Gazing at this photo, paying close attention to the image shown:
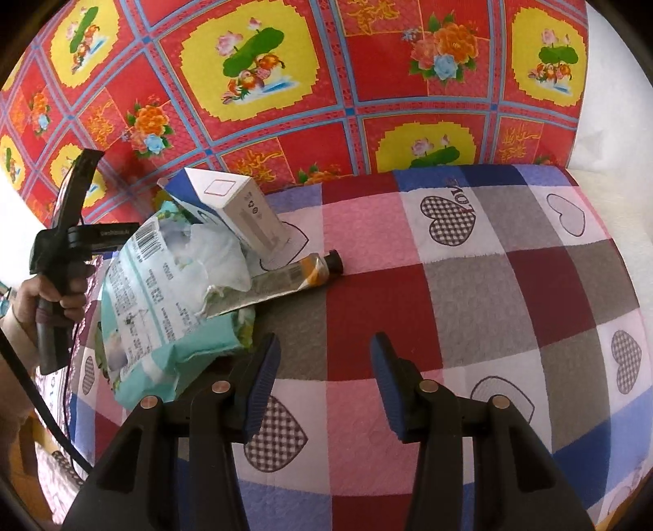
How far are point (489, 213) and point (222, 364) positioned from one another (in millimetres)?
256

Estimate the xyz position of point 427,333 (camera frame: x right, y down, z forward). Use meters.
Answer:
(0.065, 0.039, 0.151)

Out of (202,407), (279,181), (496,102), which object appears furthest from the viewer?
(279,181)

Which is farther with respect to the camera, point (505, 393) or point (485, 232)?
point (485, 232)

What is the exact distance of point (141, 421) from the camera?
5.3cm

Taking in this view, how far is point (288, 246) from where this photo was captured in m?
0.219

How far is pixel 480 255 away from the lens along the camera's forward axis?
0.168 metres

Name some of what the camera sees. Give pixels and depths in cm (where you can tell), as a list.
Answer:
- squeezed tube (286, 278): 18.6 cm
- checked tablecloth (469, 294): 15.5 cm
- carton (241, 208): 16.7 cm
- white wall (612, 123)
- packet (163, 311)

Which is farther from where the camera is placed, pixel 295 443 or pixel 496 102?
pixel 496 102

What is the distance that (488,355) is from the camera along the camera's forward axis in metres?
0.130

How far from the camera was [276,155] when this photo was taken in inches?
9.21

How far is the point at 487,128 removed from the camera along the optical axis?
0.617 ft

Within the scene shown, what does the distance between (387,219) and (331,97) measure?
121mm

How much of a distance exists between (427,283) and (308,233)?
11.1cm

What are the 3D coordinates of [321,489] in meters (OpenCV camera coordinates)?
(-0.004, 0.133, 0.113)

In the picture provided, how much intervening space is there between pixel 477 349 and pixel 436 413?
9.6 cm

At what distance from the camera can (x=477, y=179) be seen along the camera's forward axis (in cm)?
20.7

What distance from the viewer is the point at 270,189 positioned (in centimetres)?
27.2
